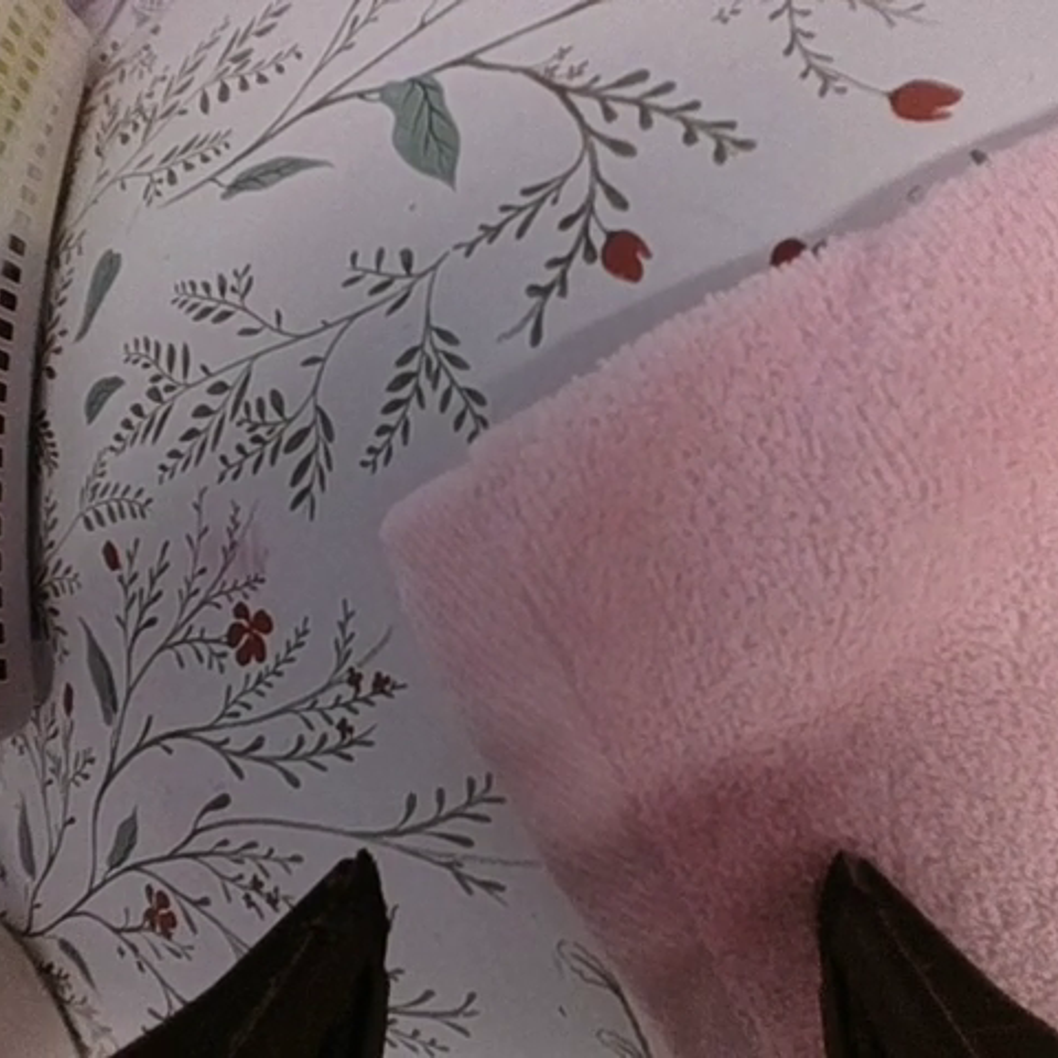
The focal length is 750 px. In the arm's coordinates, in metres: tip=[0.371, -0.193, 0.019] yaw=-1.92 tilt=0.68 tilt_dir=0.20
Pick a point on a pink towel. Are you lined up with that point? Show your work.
Pink towel: at (907, 563)
Going straight down, the gripper lands at: (639, 867)
Gap right in the image ~ 0.039 m
Gap up in the image ~ 0.046 m
Image right, in the arm's axes = (cos(yaw), sin(yaw)) = (cos(-1.92), sin(-1.92)) = (-0.342, -0.940)
Image up, in the arm's axes = (-sin(yaw), cos(yaw)) = (0.940, -0.342)
Move = gap right * image right + gap up * image up = 0.039 * (-0.342, -0.940) + 0.046 * (0.940, -0.342) = (0.030, -0.052) m
Goal = tip + move = (0.371, -0.193) + (0.030, -0.052) = (0.401, -0.245) m
Length of the move = sqrt(0.030**2 + (-0.052)**2) = 0.060 m
Lined up (within 0.02 m)? 0.060 >= 0.02, so no
